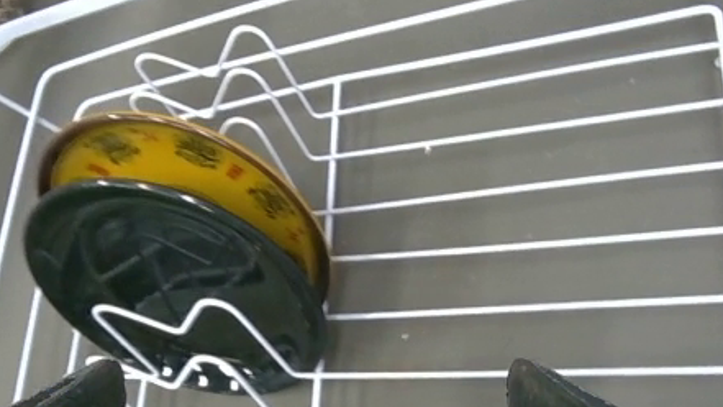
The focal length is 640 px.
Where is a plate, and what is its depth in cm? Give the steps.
Pixel: (164, 150)
Edges: (57, 136), (322, 235)
Size in the image = √((322 − 57)² + (235 − 136)²) = 283 px
Physical size ≈ 12.6 cm
Distance from the camera = focal length × physical size / size in the image = 640 × 12.6 / 283 = 28.5 cm
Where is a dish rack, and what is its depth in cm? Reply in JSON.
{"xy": [540, 156], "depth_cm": 32.5}
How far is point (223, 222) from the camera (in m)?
0.256
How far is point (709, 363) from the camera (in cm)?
26.7
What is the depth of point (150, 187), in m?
0.253
